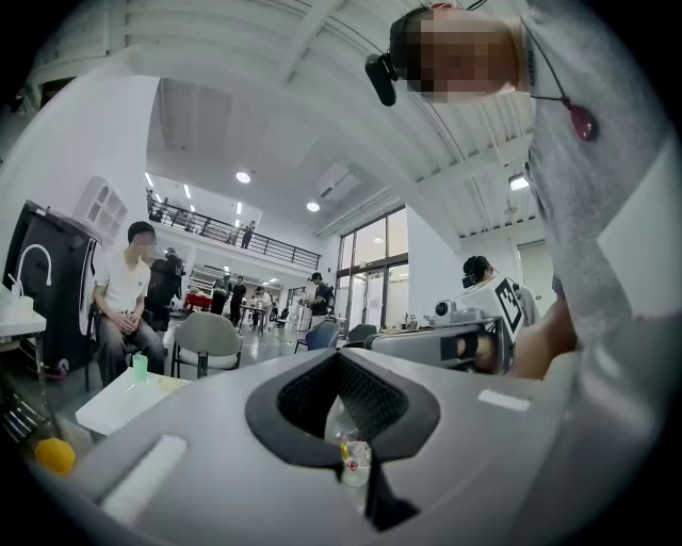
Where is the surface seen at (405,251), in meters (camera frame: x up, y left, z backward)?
(0.542, -1.945, -4.504)

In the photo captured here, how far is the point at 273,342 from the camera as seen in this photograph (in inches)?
141.00

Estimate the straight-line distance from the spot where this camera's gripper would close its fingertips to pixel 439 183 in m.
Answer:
2.235

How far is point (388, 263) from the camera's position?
4886 millimetres

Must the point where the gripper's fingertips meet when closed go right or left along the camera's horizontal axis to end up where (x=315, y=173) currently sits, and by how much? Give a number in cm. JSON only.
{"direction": "left", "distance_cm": 83.4}

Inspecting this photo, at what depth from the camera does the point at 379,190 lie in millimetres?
4881

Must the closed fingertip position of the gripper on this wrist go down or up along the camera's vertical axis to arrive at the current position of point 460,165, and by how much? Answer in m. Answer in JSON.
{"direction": "up", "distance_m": 1.239}

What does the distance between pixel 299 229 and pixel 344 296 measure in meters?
3.845

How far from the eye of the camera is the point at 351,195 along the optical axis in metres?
5.798

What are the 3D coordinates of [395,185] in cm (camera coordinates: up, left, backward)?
(100.2, -67.0, -171.8)

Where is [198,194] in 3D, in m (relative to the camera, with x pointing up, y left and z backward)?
(3.167, 5.925, -5.132)

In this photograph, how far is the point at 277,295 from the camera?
275.86 inches

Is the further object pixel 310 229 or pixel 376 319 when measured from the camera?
pixel 310 229

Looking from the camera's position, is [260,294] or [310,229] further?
[310,229]

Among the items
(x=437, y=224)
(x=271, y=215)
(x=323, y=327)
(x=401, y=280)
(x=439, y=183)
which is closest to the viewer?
(x=323, y=327)

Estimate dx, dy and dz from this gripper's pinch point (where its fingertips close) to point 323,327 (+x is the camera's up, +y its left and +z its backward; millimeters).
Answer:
(-478, 152, -1298)

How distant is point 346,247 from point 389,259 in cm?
248.1

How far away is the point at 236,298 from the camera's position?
196.96 inches

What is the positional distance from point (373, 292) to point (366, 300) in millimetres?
406

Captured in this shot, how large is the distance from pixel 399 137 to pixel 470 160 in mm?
860

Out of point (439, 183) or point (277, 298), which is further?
point (277, 298)

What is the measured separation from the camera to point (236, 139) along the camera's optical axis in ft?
12.706

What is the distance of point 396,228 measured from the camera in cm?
497.0

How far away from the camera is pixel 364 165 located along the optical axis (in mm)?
1520

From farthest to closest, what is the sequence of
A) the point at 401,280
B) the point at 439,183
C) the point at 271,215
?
the point at 271,215, the point at 401,280, the point at 439,183

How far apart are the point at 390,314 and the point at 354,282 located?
2.037 metres

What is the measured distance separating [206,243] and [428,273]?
7157 millimetres
